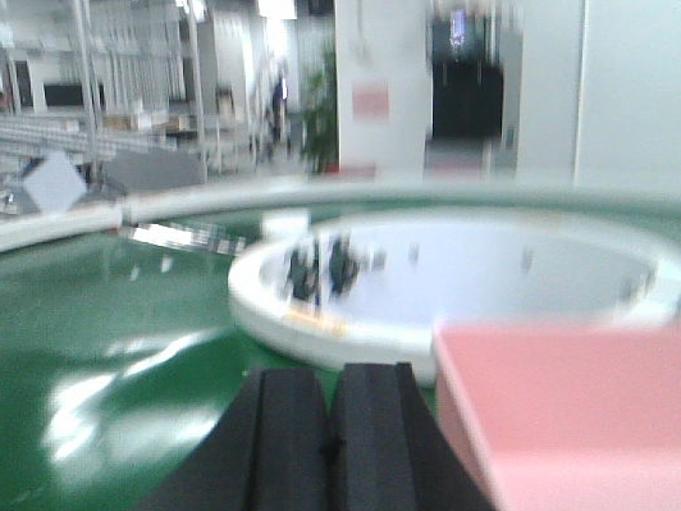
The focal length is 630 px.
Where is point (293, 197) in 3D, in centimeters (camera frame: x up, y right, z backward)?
(14.3, -11.5, -155.0)

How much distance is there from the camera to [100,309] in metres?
0.792

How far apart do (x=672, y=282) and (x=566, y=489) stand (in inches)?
16.21

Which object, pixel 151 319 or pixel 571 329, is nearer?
pixel 571 329

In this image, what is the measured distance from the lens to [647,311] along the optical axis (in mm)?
661

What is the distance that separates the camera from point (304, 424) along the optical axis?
10.1cm

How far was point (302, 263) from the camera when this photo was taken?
96.4cm

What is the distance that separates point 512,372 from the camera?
45.2cm

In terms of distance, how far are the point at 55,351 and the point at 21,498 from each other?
25.8cm

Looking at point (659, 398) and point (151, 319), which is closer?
point (659, 398)

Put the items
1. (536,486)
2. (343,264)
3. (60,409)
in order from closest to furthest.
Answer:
1. (536,486)
2. (60,409)
3. (343,264)

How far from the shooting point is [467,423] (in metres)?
0.352

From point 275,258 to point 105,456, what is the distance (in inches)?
18.62

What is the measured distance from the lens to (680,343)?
45.2 cm

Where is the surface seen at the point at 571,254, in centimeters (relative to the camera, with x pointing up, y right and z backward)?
(0.2, 36.9, -101.9)

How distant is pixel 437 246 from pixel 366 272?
0.464 feet

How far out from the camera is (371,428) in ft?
0.321

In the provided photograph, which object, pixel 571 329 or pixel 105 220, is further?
pixel 105 220

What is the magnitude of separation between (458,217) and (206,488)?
3.548 ft

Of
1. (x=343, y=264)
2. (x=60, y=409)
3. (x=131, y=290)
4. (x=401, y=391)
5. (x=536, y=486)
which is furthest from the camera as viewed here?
(x=343, y=264)

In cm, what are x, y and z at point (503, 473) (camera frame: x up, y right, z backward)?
(-15.5, 11.6, -45.5)

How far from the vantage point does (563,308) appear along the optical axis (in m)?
1.027
